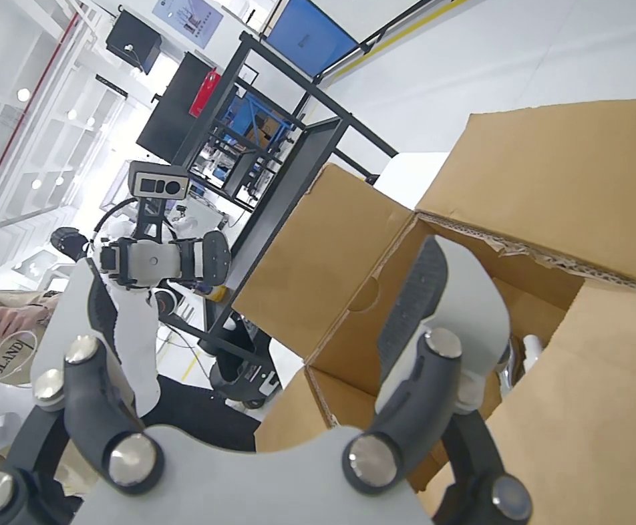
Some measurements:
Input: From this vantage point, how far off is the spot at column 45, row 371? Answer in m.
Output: 0.073m
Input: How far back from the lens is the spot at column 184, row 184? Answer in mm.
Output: 360mm
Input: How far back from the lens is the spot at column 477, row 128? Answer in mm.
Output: 337mm
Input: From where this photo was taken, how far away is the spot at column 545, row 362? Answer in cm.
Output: 23.6cm
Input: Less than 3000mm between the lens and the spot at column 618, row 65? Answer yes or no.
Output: yes
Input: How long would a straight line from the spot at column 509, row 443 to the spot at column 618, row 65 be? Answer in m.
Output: 1.457m
